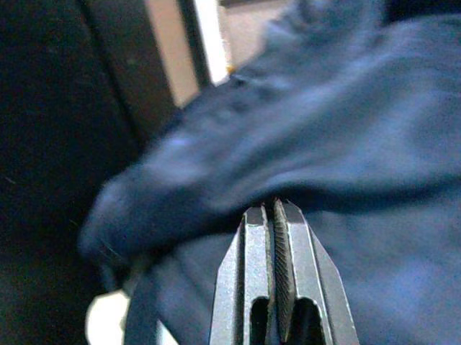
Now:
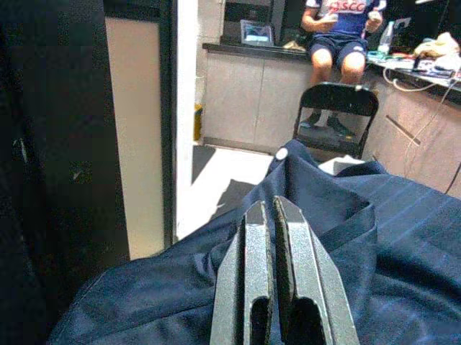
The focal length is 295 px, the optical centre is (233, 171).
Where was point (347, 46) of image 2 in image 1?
out of view
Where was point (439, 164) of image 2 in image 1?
out of view
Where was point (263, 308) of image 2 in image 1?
on the gripper
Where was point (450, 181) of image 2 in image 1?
out of view
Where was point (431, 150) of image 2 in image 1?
out of view
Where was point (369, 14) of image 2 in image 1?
out of view
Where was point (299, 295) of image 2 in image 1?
on the gripper
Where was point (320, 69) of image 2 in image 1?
out of view
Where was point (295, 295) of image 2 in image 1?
on the gripper
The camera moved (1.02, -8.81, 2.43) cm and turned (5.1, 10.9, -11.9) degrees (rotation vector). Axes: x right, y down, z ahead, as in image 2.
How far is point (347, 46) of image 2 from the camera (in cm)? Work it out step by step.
Same point in image 1: out of view, so can't triangulate
Depth ≈ 161.9 cm
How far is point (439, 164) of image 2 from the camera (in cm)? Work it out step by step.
Same point in image 1: out of view, so can't triangulate
Depth ≈ 101.5 cm
